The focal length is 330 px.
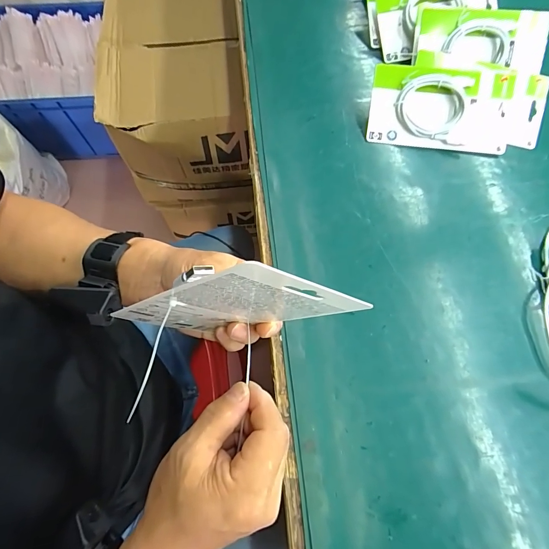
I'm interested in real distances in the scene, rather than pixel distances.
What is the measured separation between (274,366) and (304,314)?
12.5 cm

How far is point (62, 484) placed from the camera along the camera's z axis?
266mm

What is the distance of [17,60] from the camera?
3.802ft

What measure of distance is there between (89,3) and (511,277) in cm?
155.0

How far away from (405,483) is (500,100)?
0.471 metres

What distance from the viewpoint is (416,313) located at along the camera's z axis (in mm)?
363

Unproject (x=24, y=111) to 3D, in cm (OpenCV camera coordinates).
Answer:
(-83.4, -54.4, 111.1)

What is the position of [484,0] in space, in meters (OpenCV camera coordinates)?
(0.317, -0.414, 0.502)

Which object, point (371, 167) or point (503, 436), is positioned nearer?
point (503, 436)

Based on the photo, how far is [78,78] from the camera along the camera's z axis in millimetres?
1197

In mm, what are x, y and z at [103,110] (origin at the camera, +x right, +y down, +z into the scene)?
(-336, -324, 655)

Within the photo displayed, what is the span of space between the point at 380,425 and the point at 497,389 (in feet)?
0.423

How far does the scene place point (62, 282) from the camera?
12.76 inches

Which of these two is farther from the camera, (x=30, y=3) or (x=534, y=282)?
(x=30, y=3)

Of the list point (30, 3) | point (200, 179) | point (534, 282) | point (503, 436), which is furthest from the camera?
point (30, 3)

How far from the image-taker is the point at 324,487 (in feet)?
0.978

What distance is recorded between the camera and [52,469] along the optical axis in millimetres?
256

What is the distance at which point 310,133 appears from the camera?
17.52 inches

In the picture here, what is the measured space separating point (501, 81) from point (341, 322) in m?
0.383

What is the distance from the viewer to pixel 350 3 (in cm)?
55.7

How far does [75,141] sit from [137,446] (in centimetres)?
124.2

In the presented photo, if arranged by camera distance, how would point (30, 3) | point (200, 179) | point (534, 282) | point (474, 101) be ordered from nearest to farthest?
1. point (534, 282)
2. point (474, 101)
3. point (200, 179)
4. point (30, 3)

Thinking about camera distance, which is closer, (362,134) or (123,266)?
(123,266)
